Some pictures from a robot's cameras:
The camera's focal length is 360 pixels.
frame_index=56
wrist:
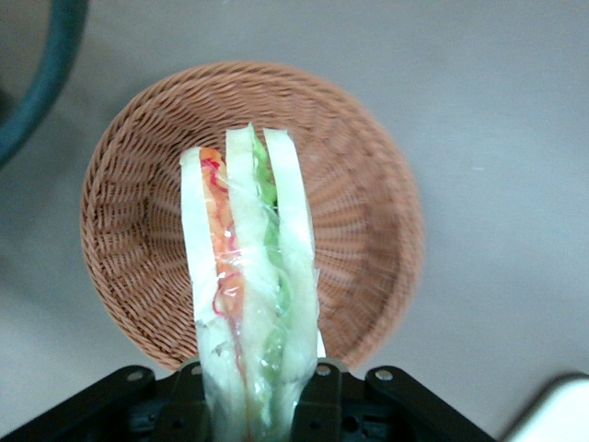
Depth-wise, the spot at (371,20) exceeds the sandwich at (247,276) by 18 cm.
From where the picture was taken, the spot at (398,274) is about 30 cm away.
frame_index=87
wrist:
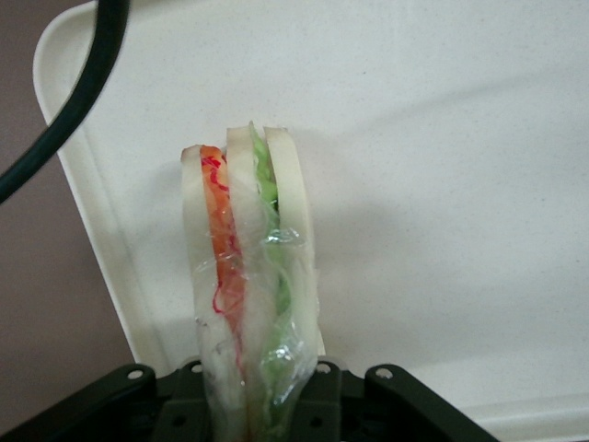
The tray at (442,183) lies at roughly 17 cm from the camera.
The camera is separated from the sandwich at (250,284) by 12 cm.
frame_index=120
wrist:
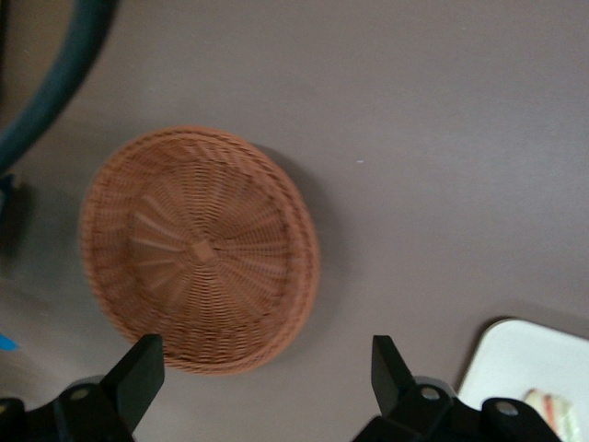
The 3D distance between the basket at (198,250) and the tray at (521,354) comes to 40 cm.
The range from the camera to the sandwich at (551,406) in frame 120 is 40 cm.
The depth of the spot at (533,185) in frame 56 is 32 cm.
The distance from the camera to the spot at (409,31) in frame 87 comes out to 16 cm.
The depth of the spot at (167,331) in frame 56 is 35 cm.
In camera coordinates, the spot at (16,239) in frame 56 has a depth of 38 cm.
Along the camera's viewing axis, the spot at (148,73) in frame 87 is 18 cm out.
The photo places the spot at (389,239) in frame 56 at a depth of 30 cm.
